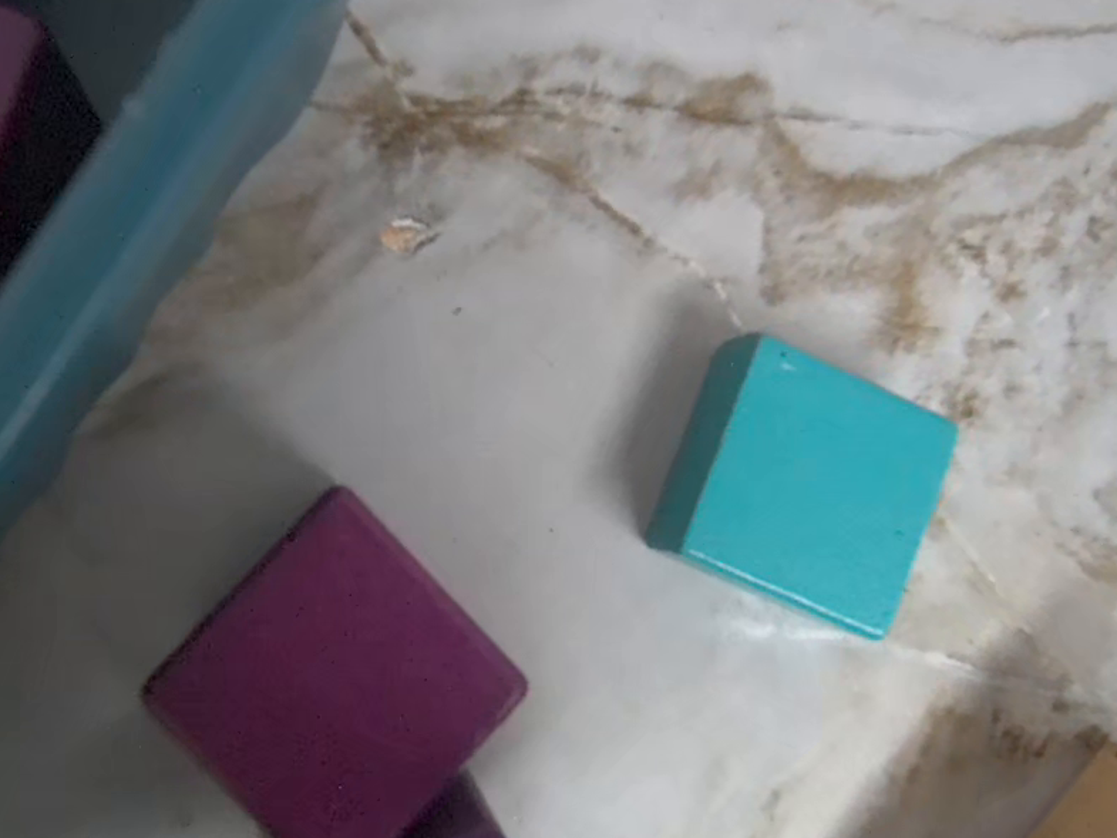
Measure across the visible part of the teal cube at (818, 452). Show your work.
Actual size: about 2.8 cm
Endpoints: (760, 590), (852, 374)
Size in pixels = sqrt((852 - 760)^2 + (590 - 374)^2) = 235 px
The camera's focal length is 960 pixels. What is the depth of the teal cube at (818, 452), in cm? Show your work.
Depth = focal length * actual size / size in pixels = 960 * 2.8 / 235 = 11.4 cm
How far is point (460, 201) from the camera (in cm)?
12.7
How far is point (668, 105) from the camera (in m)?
0.132
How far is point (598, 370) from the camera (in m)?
0.130
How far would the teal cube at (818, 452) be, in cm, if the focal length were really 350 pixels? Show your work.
Depth = focal length * actual size / size in pixels = 350 * 2.8 / 235 = 4.2 cm
